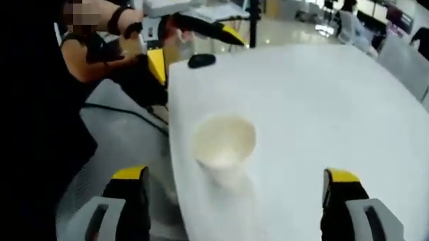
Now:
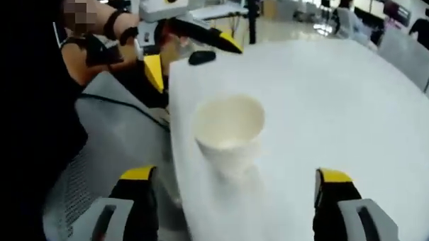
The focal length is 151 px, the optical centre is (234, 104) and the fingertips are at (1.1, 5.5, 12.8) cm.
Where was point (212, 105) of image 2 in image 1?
[208, 126]
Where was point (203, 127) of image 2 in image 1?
[200, 146]
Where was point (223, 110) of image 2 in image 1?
[218, 131]
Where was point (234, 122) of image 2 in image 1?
[228, 142]
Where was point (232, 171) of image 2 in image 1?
[228, 180]
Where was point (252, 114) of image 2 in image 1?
[245, 135]
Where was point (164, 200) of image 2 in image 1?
[159, 195]
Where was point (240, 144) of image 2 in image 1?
[234, 162]
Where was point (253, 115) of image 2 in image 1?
[246, 136]
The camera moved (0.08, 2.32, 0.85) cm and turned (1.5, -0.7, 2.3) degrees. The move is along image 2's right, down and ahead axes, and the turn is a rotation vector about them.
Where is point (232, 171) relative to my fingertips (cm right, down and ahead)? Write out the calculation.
In image 1: (228, 180)
Lens distortion: too large to triangulate
Depth by eye ≈ 15.8 cm
Right of the camera ≈ -0.2 cm
Down from the camera ≈ 7.6 cm
Offset = (right, down, depth) - fingertips = (-0.2, 7.6, 15.8) - (1.1, 5.5, 12.8) = (-1.3, 2.1, 3.0) cm
Between the fingers? no
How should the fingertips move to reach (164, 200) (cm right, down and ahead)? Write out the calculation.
In image 1: (159, 195)
Lens distortion: too large to triangulate
Depth by eye ≈ 17.2 cm
Right of the camera ≈ -10.3 cm
Down from the camera ≈ 14.2 cm
Offset = (right, down, depth) - fingertips = (-10.3, 14.2, 17.2) - (1.1, 5.5, 12.8) = (-11.4, 8.7, 4.4) cm
Between the fingers? no
